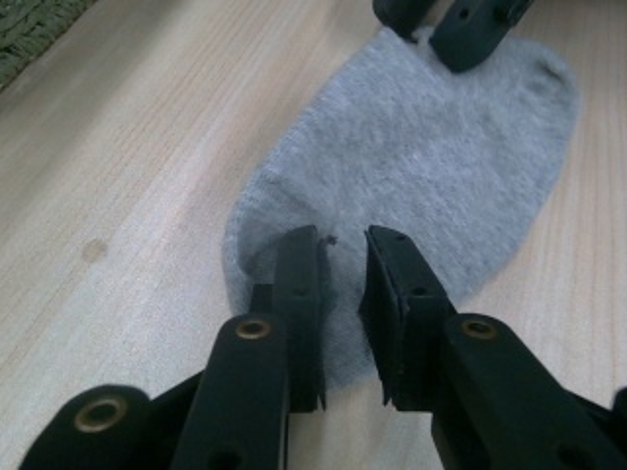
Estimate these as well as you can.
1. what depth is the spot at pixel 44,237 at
10.6 centimetres
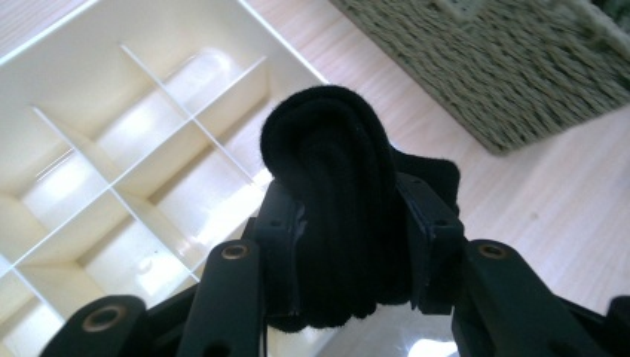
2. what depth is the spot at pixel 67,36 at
16.2 centimetres
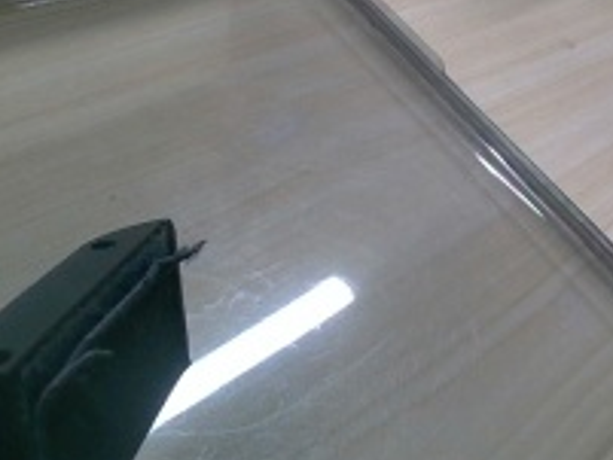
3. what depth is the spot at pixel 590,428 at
15.3 centimetres
